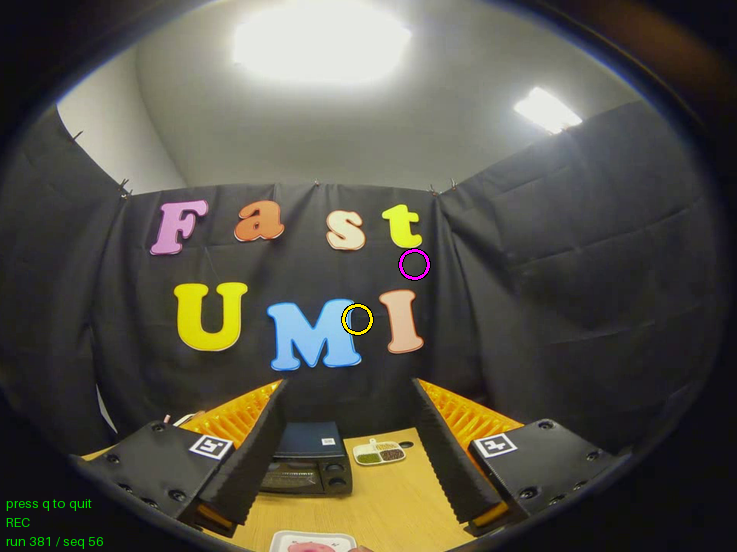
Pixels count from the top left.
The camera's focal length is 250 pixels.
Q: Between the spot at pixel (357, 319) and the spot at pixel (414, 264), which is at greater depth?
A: the spot at pixel (414, 264)
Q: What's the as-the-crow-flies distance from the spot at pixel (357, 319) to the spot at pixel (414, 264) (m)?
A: 0.43 m
